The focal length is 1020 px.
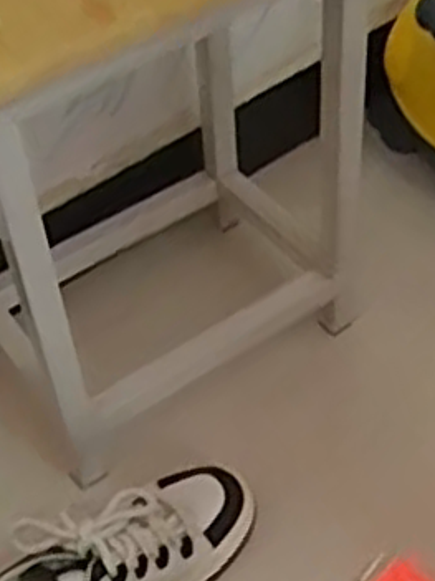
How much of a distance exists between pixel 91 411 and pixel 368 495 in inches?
13.00

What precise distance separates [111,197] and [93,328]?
5.75 inches

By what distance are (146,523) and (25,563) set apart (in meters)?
0.098

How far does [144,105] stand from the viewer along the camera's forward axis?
0.989m

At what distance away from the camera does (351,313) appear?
1006 mm

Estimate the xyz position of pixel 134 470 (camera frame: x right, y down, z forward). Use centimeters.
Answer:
(-7.5, 16.2, 92.8)

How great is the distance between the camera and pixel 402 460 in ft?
3.484

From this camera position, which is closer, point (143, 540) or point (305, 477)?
point (143, 540)

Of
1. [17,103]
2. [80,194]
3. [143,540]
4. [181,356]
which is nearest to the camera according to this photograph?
[17,103]

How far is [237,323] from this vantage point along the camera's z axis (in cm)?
91.1

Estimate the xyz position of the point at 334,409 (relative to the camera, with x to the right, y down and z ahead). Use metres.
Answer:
(0.116, 0.118, 1.027)

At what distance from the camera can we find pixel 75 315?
1.068 meters

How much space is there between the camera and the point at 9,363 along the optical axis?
3.338 ft

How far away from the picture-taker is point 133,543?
79.0 centimetres

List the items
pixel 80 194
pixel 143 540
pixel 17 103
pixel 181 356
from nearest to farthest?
pixel 17 103, pixel 143 540, pixel 181 356, pixel 80 194

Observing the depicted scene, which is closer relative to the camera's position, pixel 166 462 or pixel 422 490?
pixel 166 462

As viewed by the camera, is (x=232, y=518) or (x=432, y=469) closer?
(x=232, y=518)

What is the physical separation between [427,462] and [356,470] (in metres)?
0.078

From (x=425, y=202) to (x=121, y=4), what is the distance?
1.643ft

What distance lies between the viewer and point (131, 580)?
77.9cm

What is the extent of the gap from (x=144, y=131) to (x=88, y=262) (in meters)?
0.144

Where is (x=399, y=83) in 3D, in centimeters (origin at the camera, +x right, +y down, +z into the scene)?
(19.6, -22.3, 110.5)

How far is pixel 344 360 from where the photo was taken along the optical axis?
1019mm
